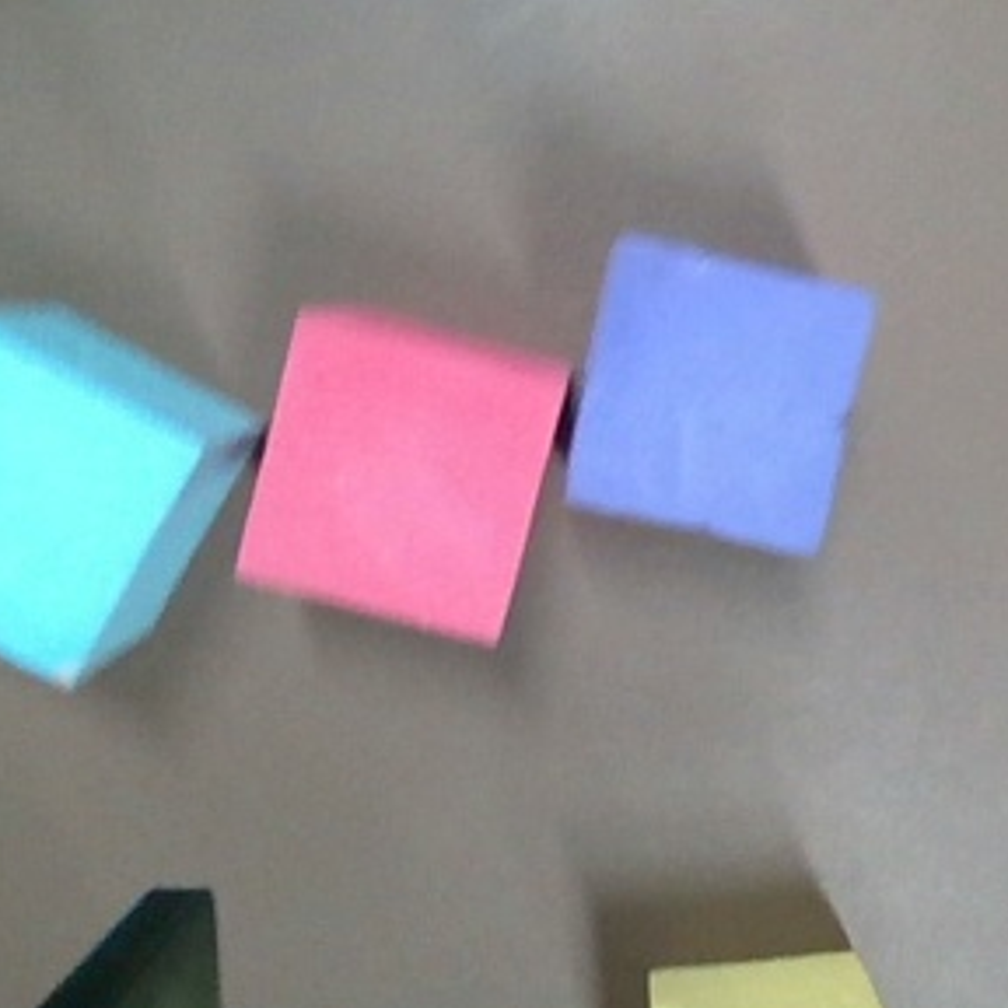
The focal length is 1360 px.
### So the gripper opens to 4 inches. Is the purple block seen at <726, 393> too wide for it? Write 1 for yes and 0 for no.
0

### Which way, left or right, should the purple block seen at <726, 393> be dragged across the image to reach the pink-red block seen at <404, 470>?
left

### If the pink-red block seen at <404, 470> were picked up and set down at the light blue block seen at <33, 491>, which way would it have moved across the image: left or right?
left

